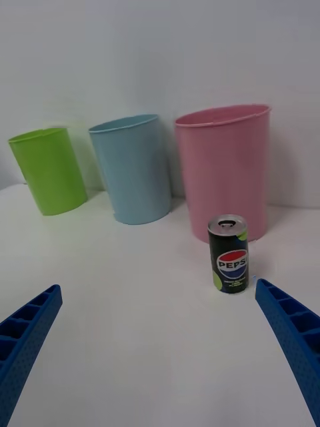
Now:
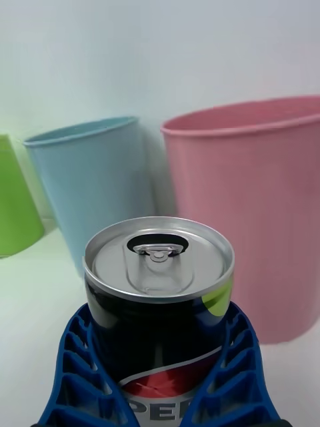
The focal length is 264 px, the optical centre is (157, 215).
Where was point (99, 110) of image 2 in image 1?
[131, 109]
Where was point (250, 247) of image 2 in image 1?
[218, 185]
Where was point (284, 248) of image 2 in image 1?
[236, 186]
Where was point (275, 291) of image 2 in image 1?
[234, 212]
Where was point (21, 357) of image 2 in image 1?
[88, 258]
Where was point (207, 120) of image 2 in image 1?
[200, 117]
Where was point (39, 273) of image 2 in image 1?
[89, 222]
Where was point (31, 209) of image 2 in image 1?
[80, 181]
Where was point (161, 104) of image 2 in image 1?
[173, 106]
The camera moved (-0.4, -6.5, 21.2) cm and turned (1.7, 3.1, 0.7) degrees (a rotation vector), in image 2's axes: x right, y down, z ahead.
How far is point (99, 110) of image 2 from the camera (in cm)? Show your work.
In image 1: (131, 109)
Lens distortion: small
Corrected for the turn = (131, 109) rotated by (-1.7, -3.1, -0.7) degrees = (116, 118)
Parallax in x = 116 − 99 = 17 px
Pixels from centre = 116 − 157 = -41 px
Depth = (focal length × move right − pixels from centre × move ahead) / parallax = (264 × (-0.4) − (-41) × 21.2) / 17 = (-105.6 − (-869.2)) / 17 = 763.6 / 17 = 44.9 cm
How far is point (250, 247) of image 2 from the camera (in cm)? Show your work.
In image 1: (218, 185)
Lens distortion: small
Corrected for the turn = (218, 185) rotated by (-1.7, -3.1, -0.7) degrees = (203, 193)
Parallax in y = 193 − 247 = -54 px
Pixels from centre = 193 − 215 = -22 px
Depth = (focal length × move down − pixels from centre × move ahead) / parallax = (264 × (-6.5) − (-22) × 21.2) / (-54) = (-1716 − (-466.4)) / (-54) = -1249.6 / (-54) = 23.1 cm
